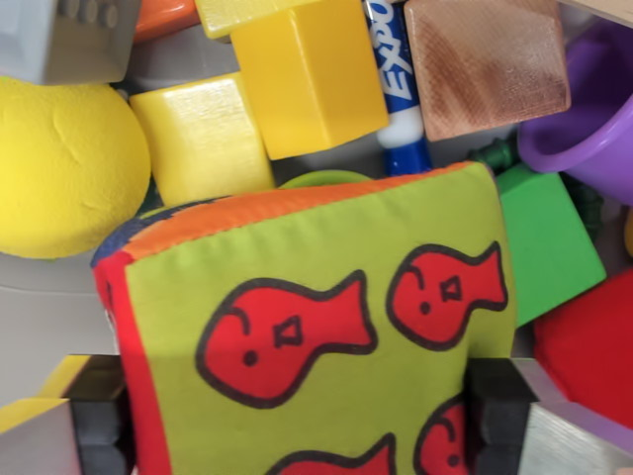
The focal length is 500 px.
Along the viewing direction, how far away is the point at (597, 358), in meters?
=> It's about 0.165 m away.
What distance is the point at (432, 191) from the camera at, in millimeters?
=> 94 mm or so.
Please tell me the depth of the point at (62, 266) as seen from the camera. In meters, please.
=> It's roughly 0.188 m from the lens.
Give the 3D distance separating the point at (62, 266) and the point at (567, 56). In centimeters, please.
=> Around 19.5 cm.
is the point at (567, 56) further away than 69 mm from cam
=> yes
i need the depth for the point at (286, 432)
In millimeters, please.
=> The camera is 86 mm from the point at (286, 432).
